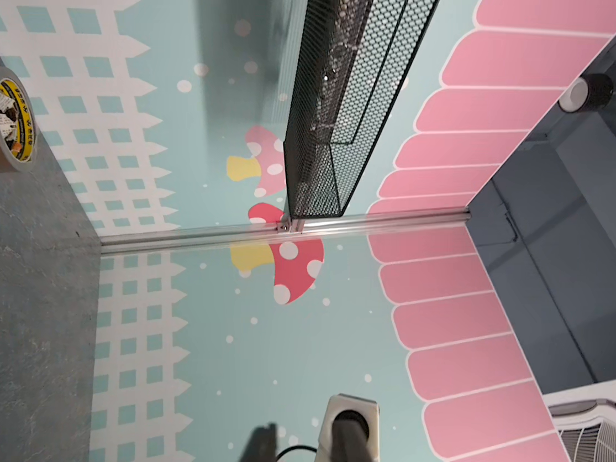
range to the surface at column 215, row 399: 0.735 meters
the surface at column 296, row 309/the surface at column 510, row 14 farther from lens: the surface at column 296, row 309
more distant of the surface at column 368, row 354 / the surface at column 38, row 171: the surface at column 368, row 354
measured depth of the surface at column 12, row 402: 0.371 meters
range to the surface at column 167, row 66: 0.515 meters
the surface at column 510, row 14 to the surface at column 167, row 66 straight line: 0.518 meters
